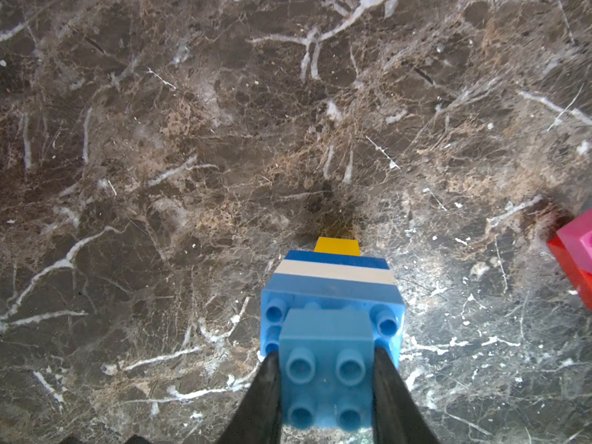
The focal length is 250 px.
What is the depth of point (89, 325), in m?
0.232
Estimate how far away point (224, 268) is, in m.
0.214
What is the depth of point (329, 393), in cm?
8.3
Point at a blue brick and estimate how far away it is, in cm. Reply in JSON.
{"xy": [325, 338], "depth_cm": 8.3}
